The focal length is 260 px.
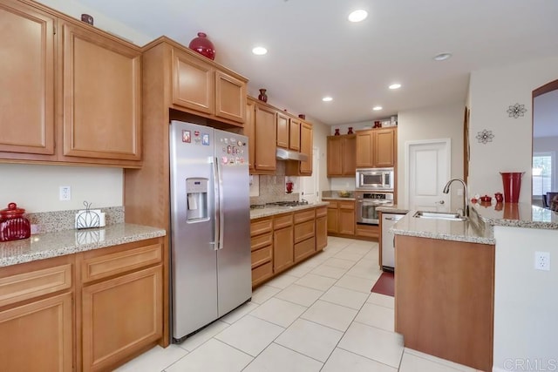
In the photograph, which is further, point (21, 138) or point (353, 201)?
point (353, 201)

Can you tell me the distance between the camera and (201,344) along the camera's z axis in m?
2.04

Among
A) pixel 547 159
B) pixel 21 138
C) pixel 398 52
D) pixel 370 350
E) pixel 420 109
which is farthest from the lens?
pixel 547 159

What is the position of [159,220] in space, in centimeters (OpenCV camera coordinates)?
(-94, 27, 201)

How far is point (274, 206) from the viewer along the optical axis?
3.88 metres

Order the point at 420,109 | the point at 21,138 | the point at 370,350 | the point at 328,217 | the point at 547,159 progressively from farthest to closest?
the point at 547,159 > the point at 328,217 > the point at 420,109 > the point at 370,350 > the point at 21,138

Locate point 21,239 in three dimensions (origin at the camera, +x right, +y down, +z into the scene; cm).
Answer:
(-166, 34, 166)

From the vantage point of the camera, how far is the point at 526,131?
3080 millimetres

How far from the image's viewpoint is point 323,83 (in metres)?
3.66

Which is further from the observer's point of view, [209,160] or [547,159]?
[547,159]

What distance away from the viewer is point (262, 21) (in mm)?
2236

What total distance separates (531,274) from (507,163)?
2179 mm

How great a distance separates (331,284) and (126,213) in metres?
2.43

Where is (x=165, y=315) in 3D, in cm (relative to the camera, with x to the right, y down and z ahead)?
(-88, 101, 200)

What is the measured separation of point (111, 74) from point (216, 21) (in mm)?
981

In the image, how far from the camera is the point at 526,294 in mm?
1604

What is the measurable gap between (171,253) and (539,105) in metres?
6.92

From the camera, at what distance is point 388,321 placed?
2.38 m

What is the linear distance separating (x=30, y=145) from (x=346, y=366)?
252 cm

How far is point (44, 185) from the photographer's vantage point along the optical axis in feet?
6.15

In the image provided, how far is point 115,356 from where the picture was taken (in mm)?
1718

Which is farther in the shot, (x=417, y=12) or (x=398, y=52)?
(x=398, y=52)

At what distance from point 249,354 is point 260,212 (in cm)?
156
